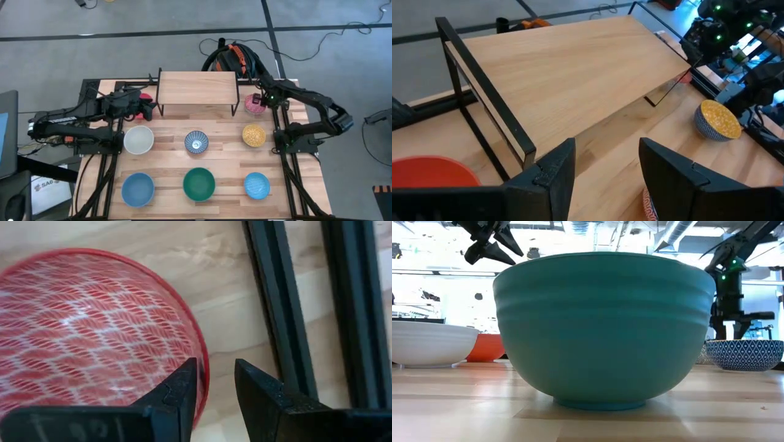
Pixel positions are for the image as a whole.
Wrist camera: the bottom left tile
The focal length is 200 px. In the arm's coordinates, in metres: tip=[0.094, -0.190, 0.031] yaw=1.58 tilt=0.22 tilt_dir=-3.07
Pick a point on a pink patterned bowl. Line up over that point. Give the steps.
Pink patterned bowl: at (92, 331)
Spot straight below the gripper: (211, 347)
Error right in the picture ≈ -0.086 m
Error up in the picture ≈ 0.014 m
Picture right, in the arm's axes = (cos(yaw), sin(yaw)) = (cos(1.58), sin(1.58)) = (-0.009, 1.000)
Picture up, in the arm's axes = (-sin(yaw), cos(yaw)) = (-1.000, -0.009)
Move = error right × picture right + error up × picture up = -0.086 × (-0.009, 1.000) + 0.014 × (-1.000, -0.009) = (-0.013, -0.086) m
New position = tip + move = (0.094, -0.190) + (-0.013, -0.086) = (0.081, -0.276) m
Length of the move = √((-0.013)² + (-0.086)²) = 0.087 m
Lined up before the move (within 0.02 m)? 0.087 ≥ 0.02, so no
